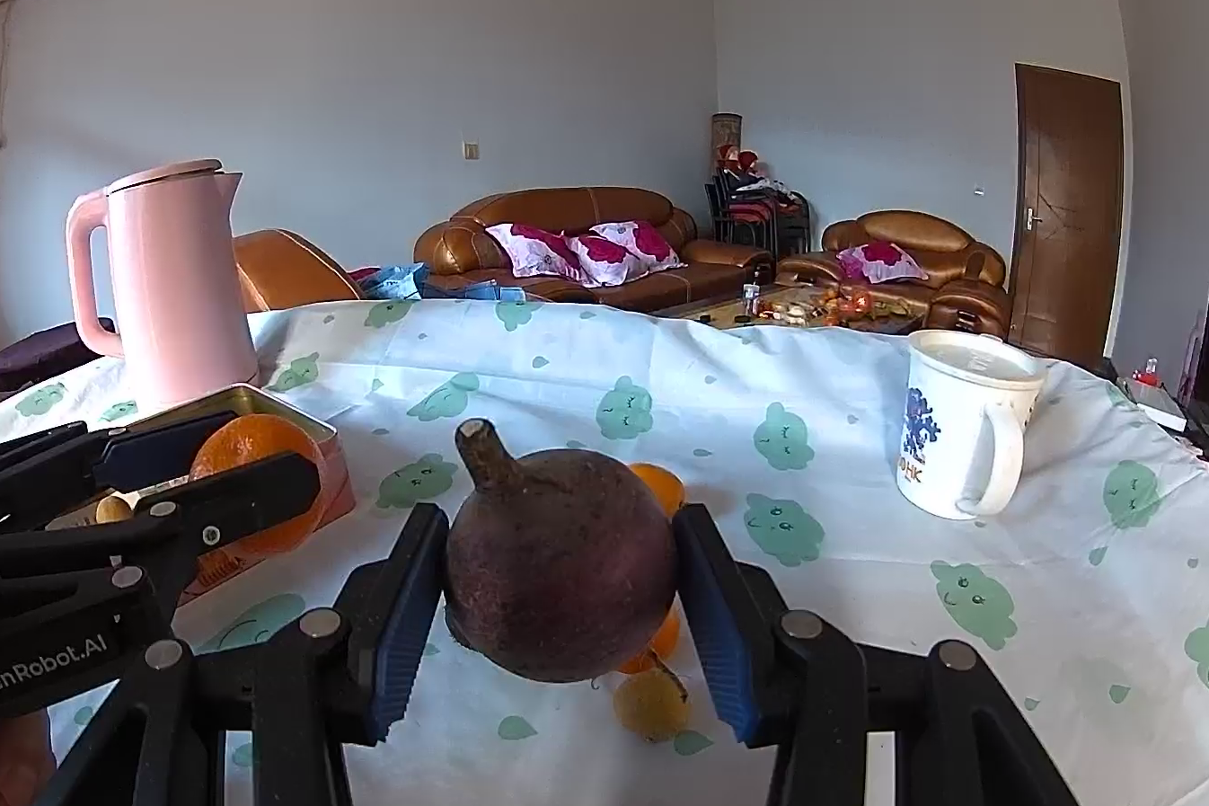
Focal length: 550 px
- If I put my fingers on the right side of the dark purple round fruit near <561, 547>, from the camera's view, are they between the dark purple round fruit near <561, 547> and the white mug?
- yes
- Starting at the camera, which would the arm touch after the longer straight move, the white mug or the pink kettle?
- the pink kettle
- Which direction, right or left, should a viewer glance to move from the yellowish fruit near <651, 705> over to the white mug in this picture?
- right
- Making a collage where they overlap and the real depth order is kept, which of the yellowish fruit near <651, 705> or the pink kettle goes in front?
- the yellowish fruit
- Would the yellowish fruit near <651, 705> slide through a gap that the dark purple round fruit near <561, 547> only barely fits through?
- yes
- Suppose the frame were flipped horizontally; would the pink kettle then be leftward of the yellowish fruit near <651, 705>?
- no
